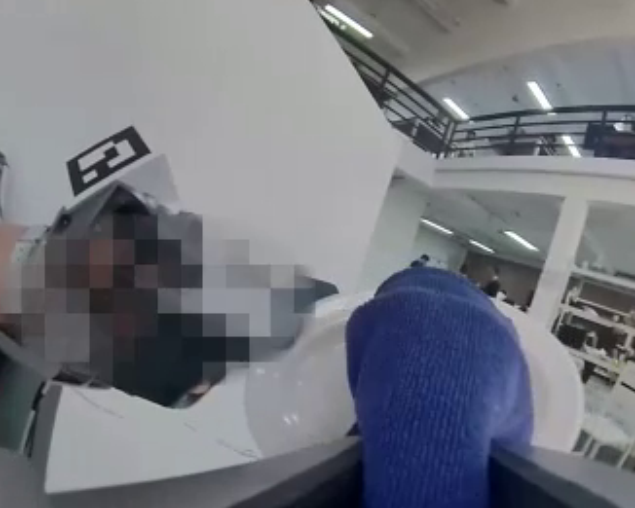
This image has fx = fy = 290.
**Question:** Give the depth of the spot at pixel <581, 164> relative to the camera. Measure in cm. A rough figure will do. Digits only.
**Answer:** 223

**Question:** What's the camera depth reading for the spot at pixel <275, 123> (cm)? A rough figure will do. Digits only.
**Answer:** 203

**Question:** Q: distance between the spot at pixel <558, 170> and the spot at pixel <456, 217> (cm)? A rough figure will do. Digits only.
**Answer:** 307

